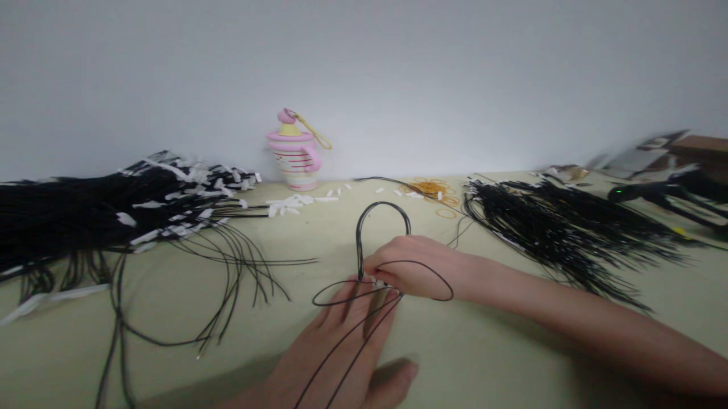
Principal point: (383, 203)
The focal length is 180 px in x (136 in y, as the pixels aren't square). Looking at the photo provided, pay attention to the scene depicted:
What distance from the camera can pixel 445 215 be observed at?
0.403 m

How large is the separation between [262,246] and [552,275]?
447mm

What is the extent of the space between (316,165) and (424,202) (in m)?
0.272

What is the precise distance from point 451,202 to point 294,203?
1.230 feet

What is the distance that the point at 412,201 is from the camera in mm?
447

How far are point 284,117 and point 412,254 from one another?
406mm

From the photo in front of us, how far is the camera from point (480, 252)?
0.986ft

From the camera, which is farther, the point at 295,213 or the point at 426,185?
the point at 426,185

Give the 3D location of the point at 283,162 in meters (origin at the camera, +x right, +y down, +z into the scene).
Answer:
(-0.218, -0.119, 0.391)

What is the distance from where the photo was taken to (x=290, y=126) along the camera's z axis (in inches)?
14.49

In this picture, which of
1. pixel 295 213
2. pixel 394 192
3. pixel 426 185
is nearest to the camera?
pixel 295 213

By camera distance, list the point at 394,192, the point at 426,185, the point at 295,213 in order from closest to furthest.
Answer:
the point at 295,213
the point at 394,192
the point at 426,185

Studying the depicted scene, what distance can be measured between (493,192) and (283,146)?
1.825ft

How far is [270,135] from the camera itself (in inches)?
14.63

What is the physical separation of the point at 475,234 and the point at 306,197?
1.230 ft

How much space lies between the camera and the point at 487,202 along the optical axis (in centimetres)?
46.6

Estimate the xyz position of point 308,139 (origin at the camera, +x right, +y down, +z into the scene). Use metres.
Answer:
(-0.162, -0.184, 0.387)

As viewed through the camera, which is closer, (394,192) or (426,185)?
(394,192)

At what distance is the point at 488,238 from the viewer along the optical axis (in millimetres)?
334

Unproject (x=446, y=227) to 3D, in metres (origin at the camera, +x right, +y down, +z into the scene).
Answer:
(0.127, 0.063, 0.361)

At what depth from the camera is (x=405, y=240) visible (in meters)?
0.175

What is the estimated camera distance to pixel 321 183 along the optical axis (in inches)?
19.42
